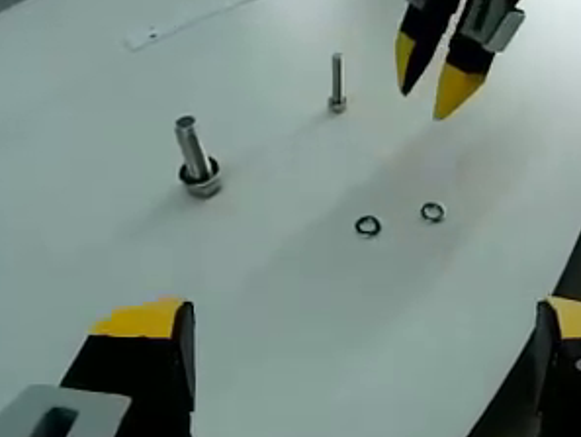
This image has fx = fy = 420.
Along the camera's viewing axis, pixel (368, 230) is 30.2 centimetres out.
Between the small upright bolt at (339, 91) and the large upright bolt at (196, 153), the one closer to the camera is the large upright bolt.
In this image, the depth of pixel (104, 22) is roughly 60.7 centimetres.
The camera sees pixel (102, 120) at a depth of 42.0 centimetres.
Seen from the camera, pixel (296, 102) lies at a depth of 40.9 centimetres.
Of pixel (151, 120) and pixel (450, 200), the one in front from the camera's view is pixel (450, 200).
The distance between the lens and pixel (497, 169) is 32.5 centimetres.
